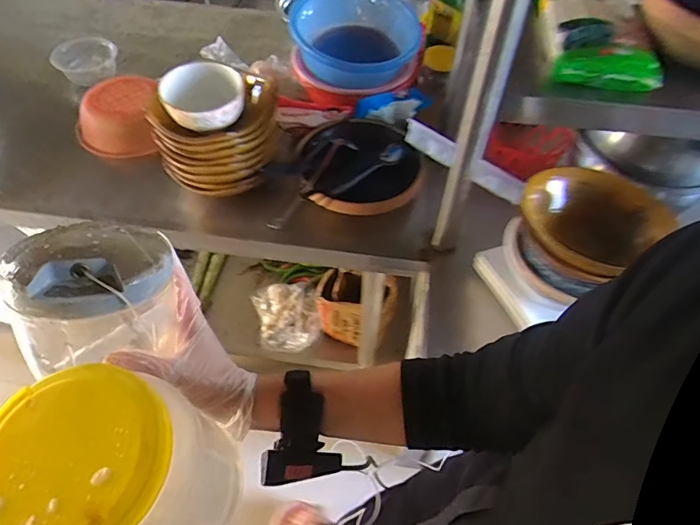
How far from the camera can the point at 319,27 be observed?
1.119 meters

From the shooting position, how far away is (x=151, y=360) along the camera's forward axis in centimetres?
38.5

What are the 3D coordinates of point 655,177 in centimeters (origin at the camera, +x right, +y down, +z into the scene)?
(46.9, -13.1, 75.1)

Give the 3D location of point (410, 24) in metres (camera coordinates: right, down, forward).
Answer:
(0.128, -0.504, 1.035)

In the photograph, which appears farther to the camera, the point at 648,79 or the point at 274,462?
the point at 648,79

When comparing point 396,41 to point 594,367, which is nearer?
point 594,367

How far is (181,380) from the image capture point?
0.398 metres

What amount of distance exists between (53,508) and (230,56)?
103.5 centimetres

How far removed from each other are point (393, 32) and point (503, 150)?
0.387 metres

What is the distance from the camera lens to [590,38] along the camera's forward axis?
61.1cm

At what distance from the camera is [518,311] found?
0.731m

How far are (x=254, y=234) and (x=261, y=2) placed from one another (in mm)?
2172

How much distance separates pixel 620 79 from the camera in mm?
594

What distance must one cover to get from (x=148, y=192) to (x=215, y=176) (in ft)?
0.614

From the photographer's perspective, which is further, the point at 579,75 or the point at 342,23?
the point at 342,23

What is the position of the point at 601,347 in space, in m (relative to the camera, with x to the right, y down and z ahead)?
(0.139, 0.047, 0.271)

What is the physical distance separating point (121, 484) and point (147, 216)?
645 mm

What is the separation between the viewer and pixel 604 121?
24.43 inches

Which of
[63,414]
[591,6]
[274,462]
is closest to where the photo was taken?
[63,414]

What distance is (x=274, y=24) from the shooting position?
3.926 feet

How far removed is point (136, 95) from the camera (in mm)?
957

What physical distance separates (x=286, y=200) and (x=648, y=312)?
2.181 feet

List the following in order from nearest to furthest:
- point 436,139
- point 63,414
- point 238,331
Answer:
point 63,414 → point 436,139 → point 238,331
